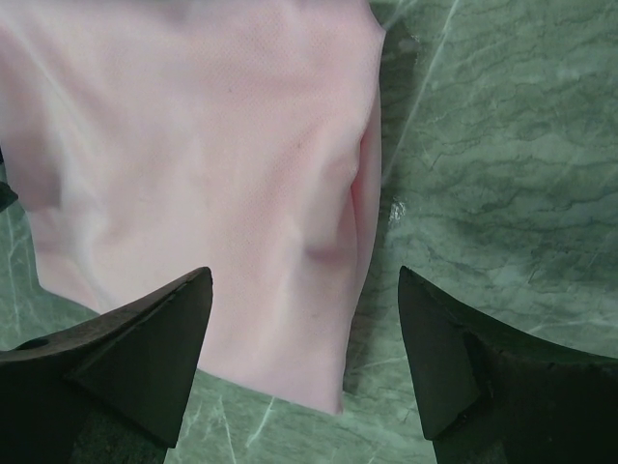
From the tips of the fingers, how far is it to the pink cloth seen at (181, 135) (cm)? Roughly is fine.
about 10 cm
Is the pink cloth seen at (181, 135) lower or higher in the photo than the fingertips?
higher
